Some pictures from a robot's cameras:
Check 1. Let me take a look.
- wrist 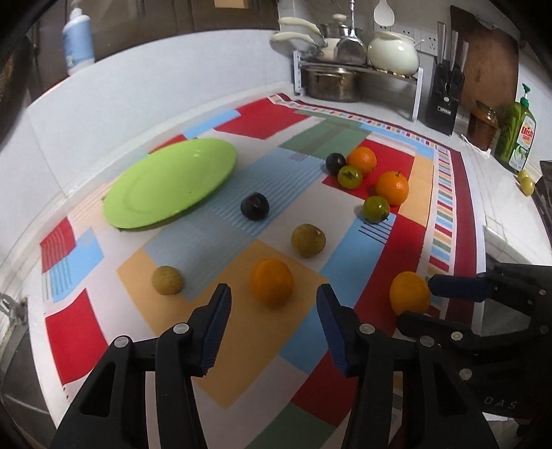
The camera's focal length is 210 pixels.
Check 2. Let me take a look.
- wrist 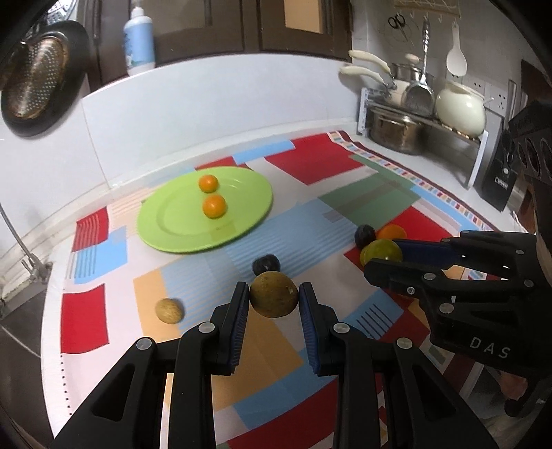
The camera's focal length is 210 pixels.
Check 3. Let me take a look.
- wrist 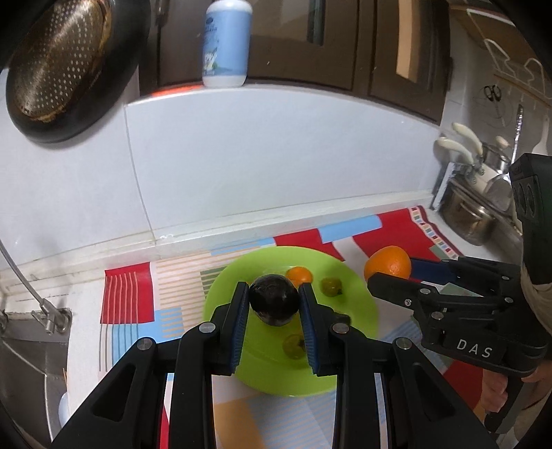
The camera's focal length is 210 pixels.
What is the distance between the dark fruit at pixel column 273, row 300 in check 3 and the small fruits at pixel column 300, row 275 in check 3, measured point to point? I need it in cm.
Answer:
17.5
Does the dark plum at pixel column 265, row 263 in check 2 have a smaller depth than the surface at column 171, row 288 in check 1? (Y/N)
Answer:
N
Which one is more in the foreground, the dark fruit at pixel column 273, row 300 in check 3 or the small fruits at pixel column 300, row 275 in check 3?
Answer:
dark fruit
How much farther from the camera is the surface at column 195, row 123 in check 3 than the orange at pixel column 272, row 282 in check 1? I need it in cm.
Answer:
7.8
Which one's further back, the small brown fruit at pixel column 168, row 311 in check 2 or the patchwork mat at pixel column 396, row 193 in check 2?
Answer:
patchwork mat
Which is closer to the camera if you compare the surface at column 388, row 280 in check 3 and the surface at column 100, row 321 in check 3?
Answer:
surface at column 388, row 280 in check 3
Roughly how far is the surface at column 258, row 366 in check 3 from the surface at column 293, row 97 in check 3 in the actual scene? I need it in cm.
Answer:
32.4
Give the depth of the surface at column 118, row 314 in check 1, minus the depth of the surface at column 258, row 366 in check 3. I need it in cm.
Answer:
-4.2
